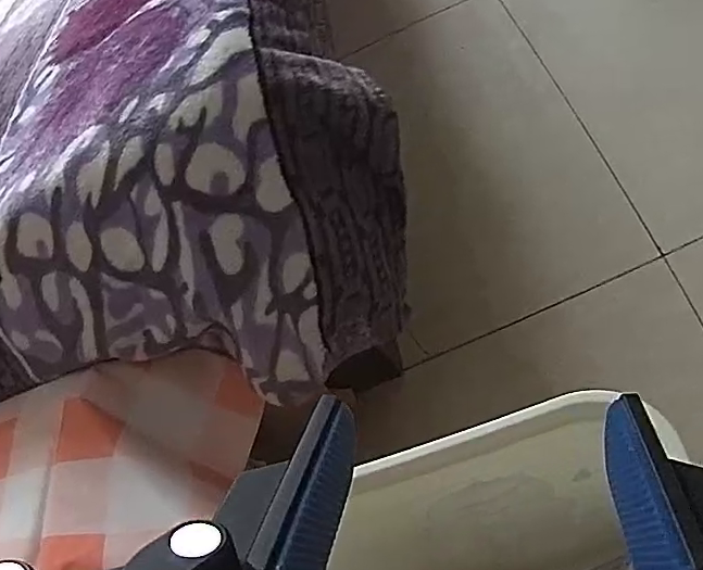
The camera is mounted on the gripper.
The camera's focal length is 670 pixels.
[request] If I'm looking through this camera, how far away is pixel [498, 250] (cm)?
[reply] 69cm
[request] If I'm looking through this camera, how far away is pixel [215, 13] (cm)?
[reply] 49cm
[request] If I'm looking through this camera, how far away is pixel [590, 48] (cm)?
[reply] 79cm
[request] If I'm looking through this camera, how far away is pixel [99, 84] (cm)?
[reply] 52cm
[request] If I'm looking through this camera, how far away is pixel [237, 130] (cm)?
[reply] 43cm
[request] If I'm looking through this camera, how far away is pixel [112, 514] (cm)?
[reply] 40cm
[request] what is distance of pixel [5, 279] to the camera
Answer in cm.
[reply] 48cm
